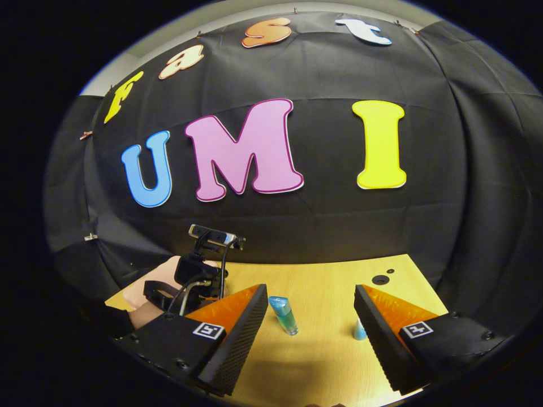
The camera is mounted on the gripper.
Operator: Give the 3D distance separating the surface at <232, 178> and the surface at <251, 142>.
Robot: approx. 13.3 cm
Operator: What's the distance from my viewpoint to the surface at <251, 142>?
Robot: approx. 48.1 cm
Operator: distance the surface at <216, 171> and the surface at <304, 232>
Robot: approx. 34.9 cm
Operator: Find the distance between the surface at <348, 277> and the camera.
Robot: approx. 49.3 cm
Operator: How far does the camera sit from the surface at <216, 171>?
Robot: approx. 53.3 cm
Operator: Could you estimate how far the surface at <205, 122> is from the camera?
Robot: approx. 49.3 cm
